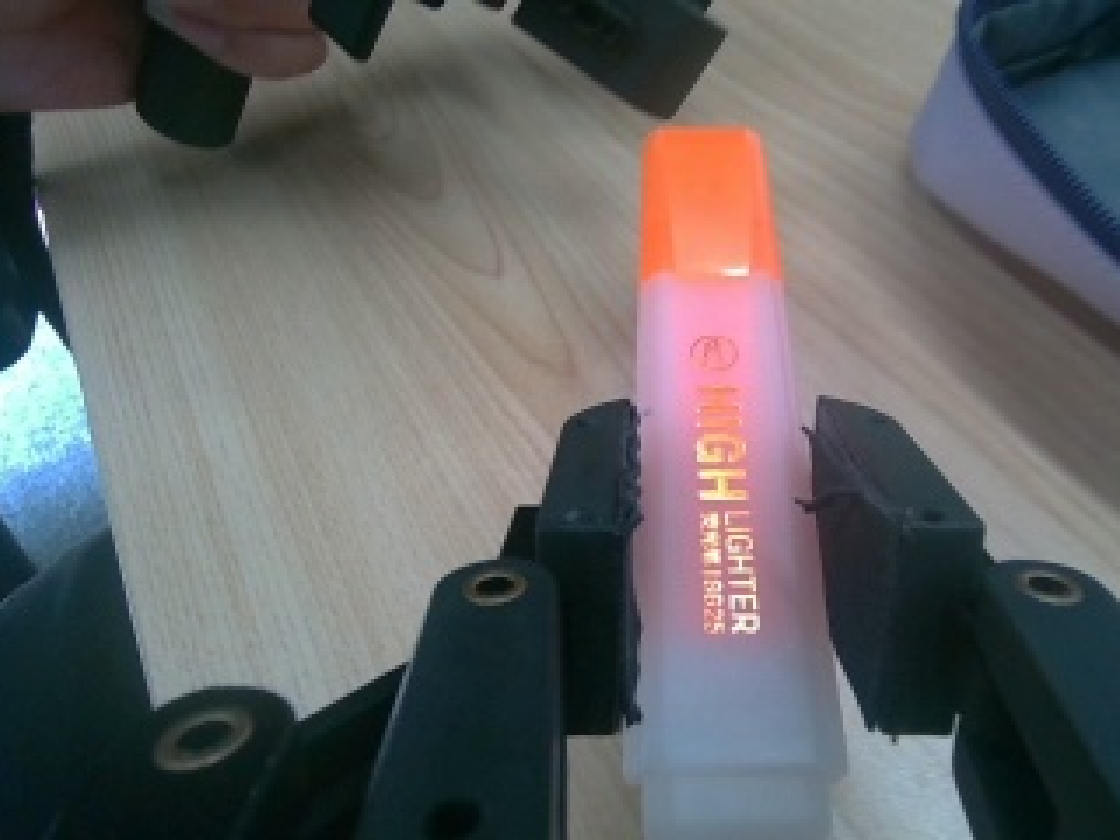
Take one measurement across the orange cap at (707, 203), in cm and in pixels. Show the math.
Physical size ≈ 2.2 cm
Endpoints: (642, 203), (768, 203)
Apparent size = 768 − 642 = 126 px
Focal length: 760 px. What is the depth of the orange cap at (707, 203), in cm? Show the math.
Distance from the camera = focal length × physical size ÷ apparent size = 760 × 2.2 ÷ 126 = 13.3 cm
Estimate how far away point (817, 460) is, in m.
0.092
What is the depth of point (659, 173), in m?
0.139
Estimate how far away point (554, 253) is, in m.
0.196
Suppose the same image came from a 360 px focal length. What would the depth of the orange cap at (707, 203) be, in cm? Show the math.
Distance from the camera = focal length × physical size ÷ apparent size = 360 × 2.2 ÷ 126 = 6.3 cm
